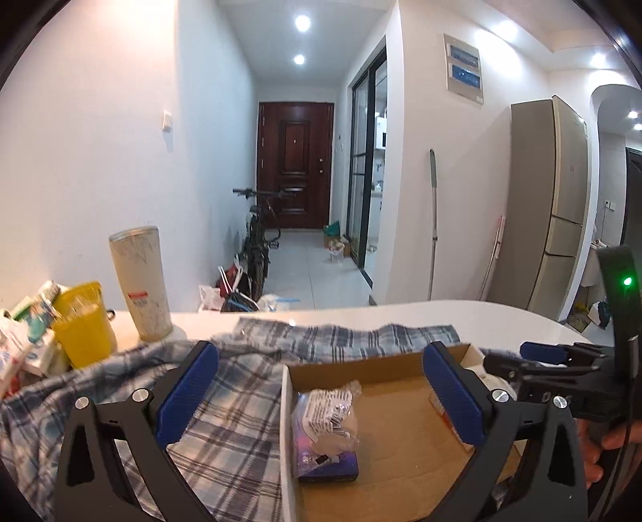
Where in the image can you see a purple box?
[325, 461]

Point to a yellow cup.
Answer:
(82,321)

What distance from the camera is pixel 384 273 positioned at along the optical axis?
5.422ft

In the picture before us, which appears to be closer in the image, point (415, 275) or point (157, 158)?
point (157, 158)

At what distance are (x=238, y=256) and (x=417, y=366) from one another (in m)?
2.231

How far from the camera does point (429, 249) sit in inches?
59.11

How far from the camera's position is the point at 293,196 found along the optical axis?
3926 mm

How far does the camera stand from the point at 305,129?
11.587 feet

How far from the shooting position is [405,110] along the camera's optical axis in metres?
1.175

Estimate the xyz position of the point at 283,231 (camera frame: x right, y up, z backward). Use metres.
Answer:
(-0.618, 0.662, -4.085)

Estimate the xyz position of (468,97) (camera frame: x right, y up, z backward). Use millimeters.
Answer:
(1002, 1179, -1132)

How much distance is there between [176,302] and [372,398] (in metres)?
1.264

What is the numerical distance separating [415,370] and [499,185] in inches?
70.92

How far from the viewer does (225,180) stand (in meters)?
2.078

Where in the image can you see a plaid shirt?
(225, 401)

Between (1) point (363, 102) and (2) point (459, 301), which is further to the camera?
(1) point (363, 102)

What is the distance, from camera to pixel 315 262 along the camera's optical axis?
9.220 feet

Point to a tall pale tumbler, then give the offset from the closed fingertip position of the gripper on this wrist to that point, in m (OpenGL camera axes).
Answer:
(138, 281), offset (-0.256, 0.021, -0.148)

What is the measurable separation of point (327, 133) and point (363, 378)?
4.076 metres

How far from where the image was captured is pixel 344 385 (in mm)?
267

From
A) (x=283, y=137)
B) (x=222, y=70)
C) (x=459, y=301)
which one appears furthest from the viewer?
(x=283, y=137)
